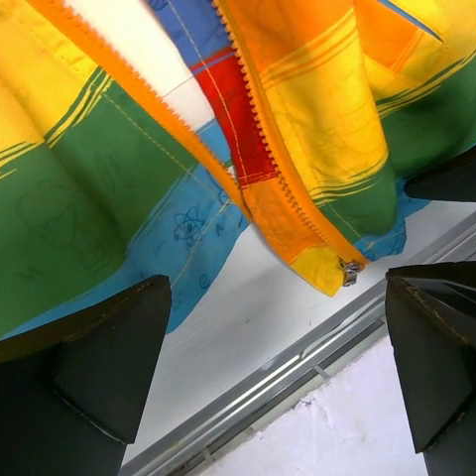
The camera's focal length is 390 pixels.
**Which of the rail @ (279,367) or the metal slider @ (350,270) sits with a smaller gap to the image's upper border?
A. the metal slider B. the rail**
A

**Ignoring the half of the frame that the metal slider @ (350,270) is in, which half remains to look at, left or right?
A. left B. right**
A

